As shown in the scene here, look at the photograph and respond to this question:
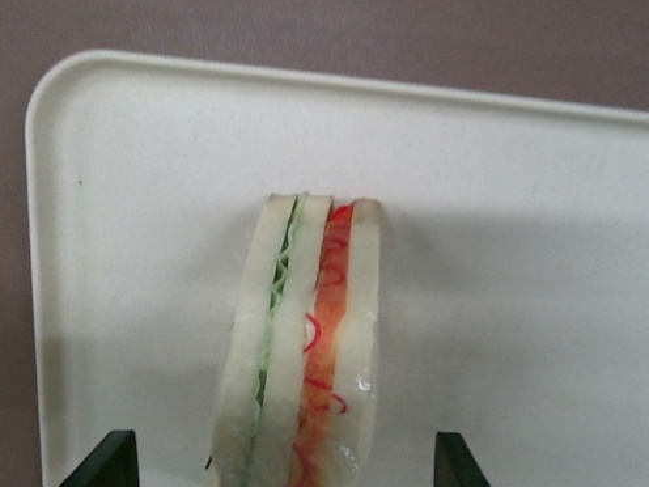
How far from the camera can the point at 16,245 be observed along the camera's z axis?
0.226m

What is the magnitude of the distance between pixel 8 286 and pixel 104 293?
0.045 m

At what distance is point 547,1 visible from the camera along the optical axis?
0.651ft

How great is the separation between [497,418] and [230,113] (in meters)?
0.182

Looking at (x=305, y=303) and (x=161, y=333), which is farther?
(x=161, y=333)

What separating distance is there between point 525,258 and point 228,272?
0.129 meters

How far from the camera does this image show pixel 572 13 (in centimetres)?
19.9

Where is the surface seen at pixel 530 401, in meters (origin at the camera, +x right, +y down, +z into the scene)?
(0.096, 0.073, 0.231)

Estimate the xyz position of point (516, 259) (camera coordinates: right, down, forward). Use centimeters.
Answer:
(8.3, 0.7, 21.8)

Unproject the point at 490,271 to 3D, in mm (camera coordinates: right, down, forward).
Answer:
(72, 12, 219)

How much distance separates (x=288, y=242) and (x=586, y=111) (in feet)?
0.418

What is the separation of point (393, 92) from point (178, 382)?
0.527 feet

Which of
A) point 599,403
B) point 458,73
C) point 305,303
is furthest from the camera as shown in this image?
point 599,403

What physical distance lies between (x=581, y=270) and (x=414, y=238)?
0.243ft

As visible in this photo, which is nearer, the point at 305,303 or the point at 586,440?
the point at 305,303

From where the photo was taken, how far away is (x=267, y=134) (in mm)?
211

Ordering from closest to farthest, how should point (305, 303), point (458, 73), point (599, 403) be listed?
1. point (305, 303)
2. point (458, 73)
3. point (599, 403)

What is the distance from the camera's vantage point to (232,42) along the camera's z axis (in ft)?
0.676

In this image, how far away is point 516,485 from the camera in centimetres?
24.0

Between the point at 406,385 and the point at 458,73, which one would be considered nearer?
the point at 458,73

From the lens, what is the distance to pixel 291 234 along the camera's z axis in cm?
19.4

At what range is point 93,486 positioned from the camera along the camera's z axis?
0.385 ft

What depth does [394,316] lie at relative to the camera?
8.84 inches
